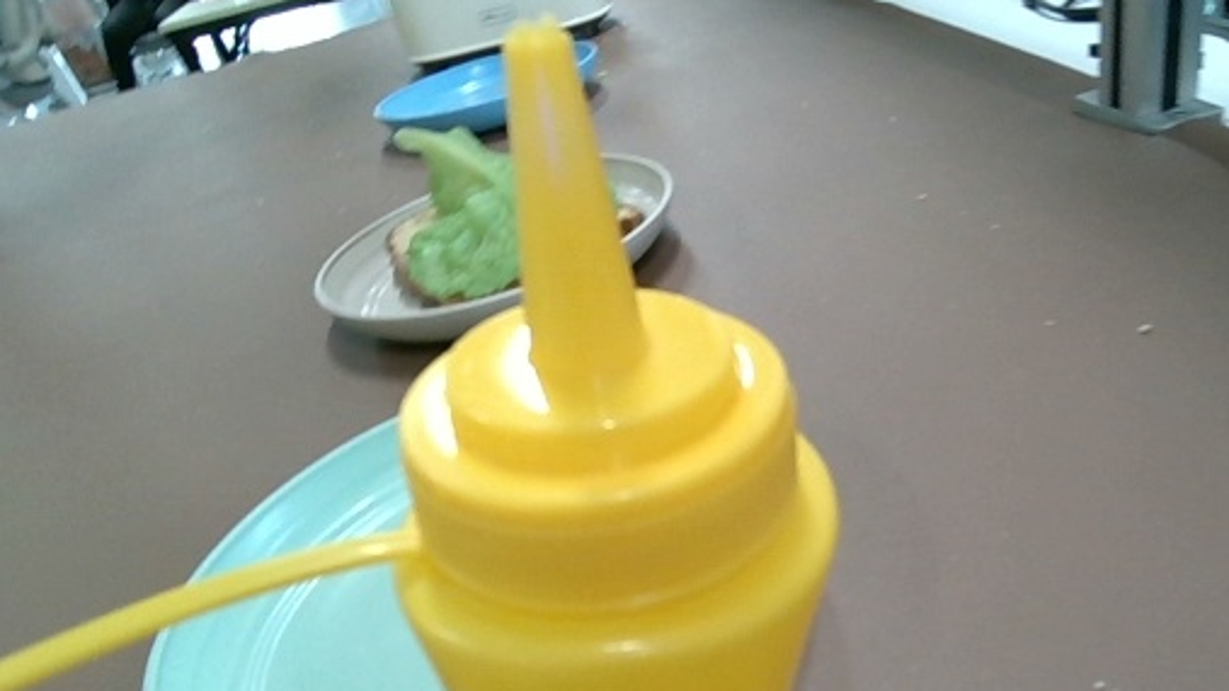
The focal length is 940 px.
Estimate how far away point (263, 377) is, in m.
0.481
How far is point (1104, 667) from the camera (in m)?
0.238
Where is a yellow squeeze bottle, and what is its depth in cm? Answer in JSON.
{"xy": [612, 585], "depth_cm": 7.8}
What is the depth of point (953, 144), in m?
0.547
